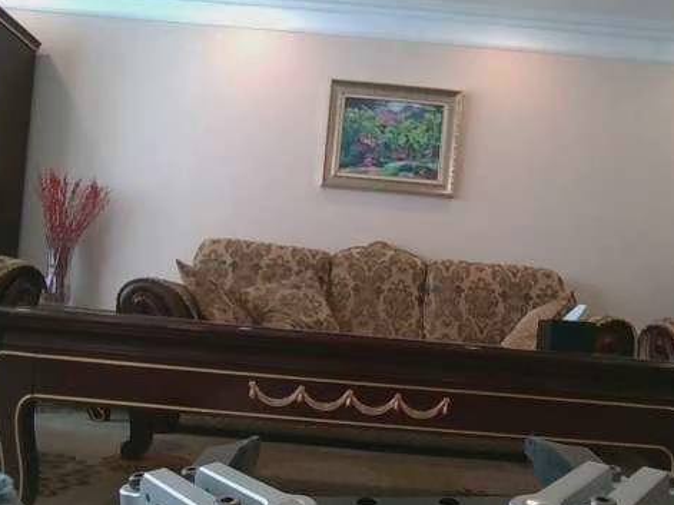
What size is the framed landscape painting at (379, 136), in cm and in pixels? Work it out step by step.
Actual size: about 79.3 cm
Edges: (328, 132), (460, 144)
Size in pixels = sqrt((460 - 328)^2 + (144 - 132)^2) = 133 px
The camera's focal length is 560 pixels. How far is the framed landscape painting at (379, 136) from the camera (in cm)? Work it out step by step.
Depth = focal length * actual size / size in pixels = 560 * 79.3 / 133 = 333.9 cm
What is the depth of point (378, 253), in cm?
313.9
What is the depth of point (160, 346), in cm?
125.8
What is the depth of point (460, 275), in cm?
306.5
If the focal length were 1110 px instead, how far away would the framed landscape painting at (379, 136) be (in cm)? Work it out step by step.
Depth = focal length * actual size / size in pixels = 1110 * 79.3 / 133 = 661.8 cm
